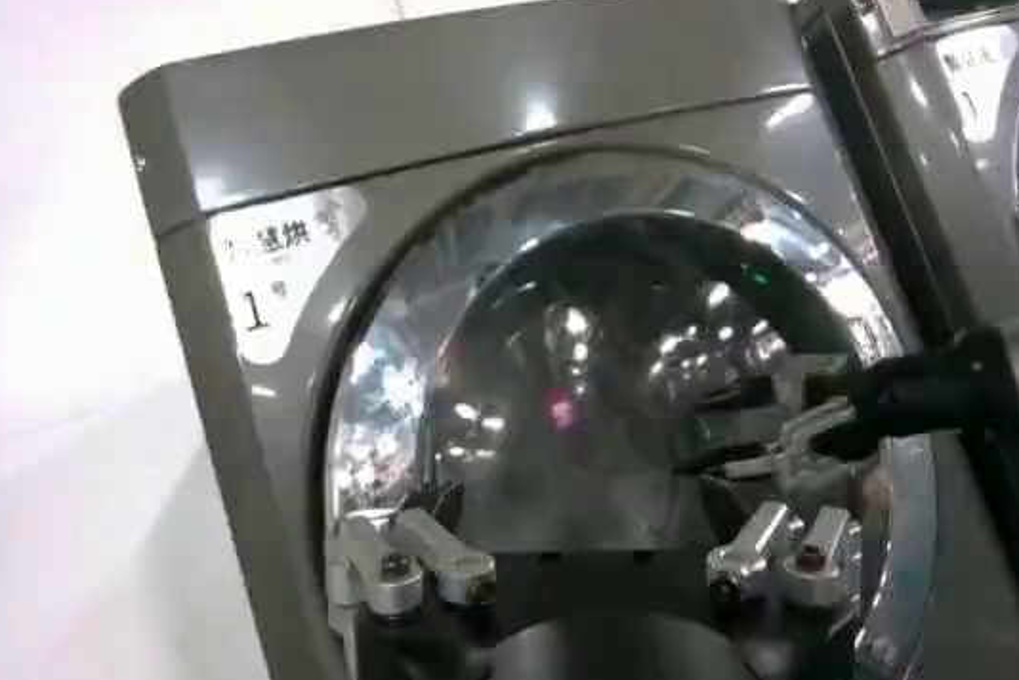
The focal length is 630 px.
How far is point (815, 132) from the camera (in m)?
0.647
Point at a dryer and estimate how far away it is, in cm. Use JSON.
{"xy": [512, 224], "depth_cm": 52.1}
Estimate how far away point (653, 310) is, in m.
0.576
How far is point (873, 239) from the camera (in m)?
0.649
